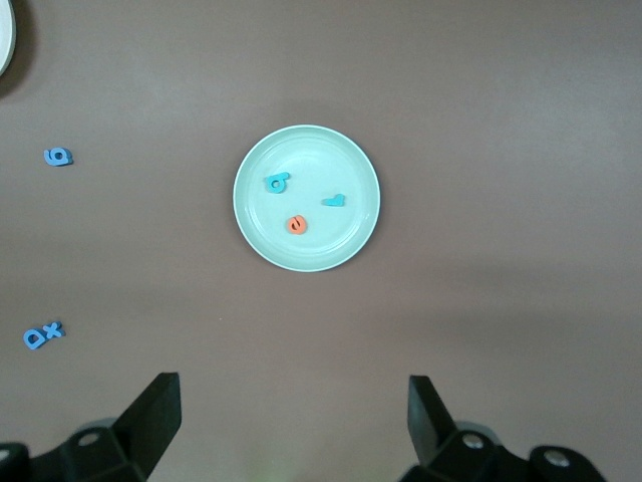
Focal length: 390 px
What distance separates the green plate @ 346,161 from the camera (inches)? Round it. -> In this image, the depth of the green plate @ 346,161 is roughly 21 in.
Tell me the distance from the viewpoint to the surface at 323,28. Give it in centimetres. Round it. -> The surface at 323,28 appears at a camera distance of 51 cm.
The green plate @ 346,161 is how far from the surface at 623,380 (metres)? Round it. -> The 3D distance between the surface at 623,380 and the green plate @ 346,161 comes to 0.53 m.
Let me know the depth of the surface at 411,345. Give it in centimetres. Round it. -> The camera is separated from the surface at 411,345 by 58 cm.
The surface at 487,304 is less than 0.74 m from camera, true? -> Yes.
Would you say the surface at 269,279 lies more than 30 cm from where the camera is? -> Yes.
